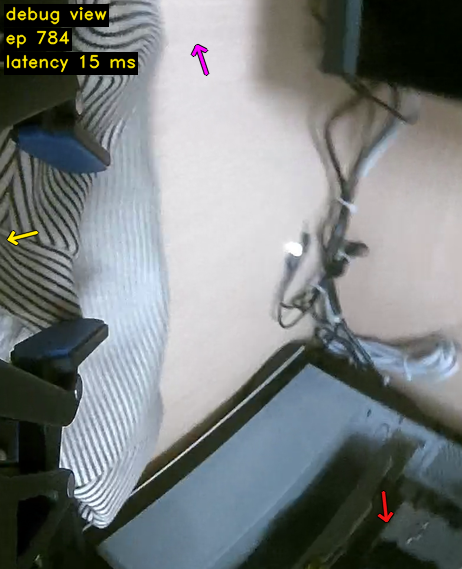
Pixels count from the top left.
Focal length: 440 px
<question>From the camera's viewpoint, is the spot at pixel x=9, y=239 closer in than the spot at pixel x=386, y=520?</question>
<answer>yes</answer>
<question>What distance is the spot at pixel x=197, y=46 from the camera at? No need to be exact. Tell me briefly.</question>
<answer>The depth of the spot at pixel x=197, y=46 is 10 inches.</answer>
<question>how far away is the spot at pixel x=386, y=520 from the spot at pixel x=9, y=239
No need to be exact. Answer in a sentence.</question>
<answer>The distance separating the spot at pixel x=9, y=239 and the spot at pixel x=386, y=520 is roughly 16 inches.</answer>
